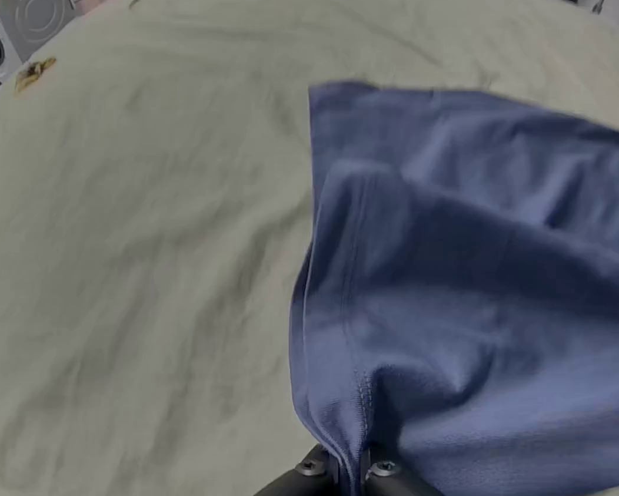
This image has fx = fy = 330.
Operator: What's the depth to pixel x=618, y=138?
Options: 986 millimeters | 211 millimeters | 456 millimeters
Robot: 211 millimeters
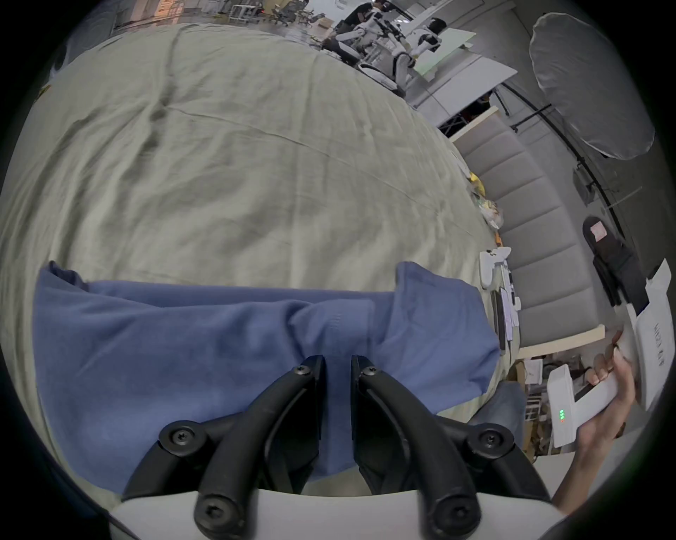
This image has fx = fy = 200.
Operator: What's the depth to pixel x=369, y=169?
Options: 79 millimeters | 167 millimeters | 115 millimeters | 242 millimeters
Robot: 242 millimeters
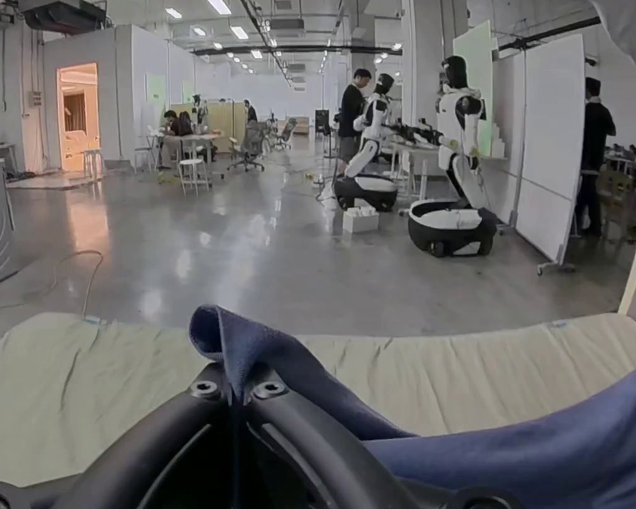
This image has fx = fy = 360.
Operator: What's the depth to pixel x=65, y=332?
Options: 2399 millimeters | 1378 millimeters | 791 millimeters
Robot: 791 millimeters
